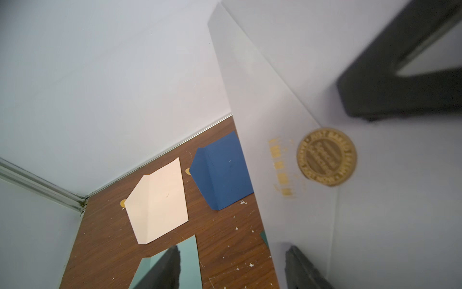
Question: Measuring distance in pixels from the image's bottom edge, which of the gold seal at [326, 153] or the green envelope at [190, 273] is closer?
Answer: the green envelope

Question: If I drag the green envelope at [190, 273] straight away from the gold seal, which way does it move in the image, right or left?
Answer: left

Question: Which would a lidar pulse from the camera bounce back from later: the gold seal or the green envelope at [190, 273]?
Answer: the green envelope

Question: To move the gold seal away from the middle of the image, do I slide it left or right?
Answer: right

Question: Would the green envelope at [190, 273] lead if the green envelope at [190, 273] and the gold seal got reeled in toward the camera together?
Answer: no

